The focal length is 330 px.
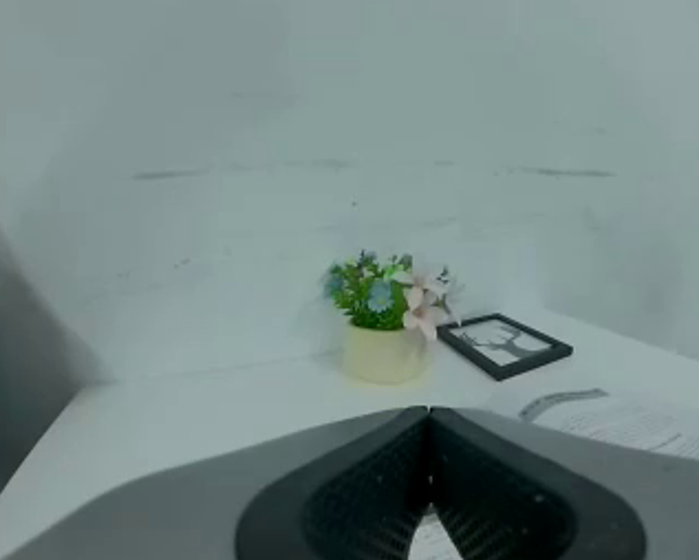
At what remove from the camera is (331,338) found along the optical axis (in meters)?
0.580

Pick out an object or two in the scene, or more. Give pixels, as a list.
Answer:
- book [653, 431]

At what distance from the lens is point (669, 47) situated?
640mm

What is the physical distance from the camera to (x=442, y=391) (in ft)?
1.421

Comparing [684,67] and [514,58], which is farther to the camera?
[684,67]

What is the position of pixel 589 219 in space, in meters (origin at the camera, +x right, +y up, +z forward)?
(0.581, 0.143, 0.667)

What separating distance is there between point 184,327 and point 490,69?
28.41 inches

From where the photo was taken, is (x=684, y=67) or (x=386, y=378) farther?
(x=684, y=67)

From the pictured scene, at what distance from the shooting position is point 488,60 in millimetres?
534

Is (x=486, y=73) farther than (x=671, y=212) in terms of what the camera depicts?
No

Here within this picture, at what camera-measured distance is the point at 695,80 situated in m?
0.698

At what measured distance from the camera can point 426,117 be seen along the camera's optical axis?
0.535 metres

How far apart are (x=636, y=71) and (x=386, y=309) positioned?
1.012 meters

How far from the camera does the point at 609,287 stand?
0.730 meters

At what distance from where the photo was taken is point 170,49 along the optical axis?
43.1 centimetres

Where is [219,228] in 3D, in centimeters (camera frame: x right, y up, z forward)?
(-19.9, 7.6, 50.6)

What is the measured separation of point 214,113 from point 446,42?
426mm

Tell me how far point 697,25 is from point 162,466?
2.067 meters
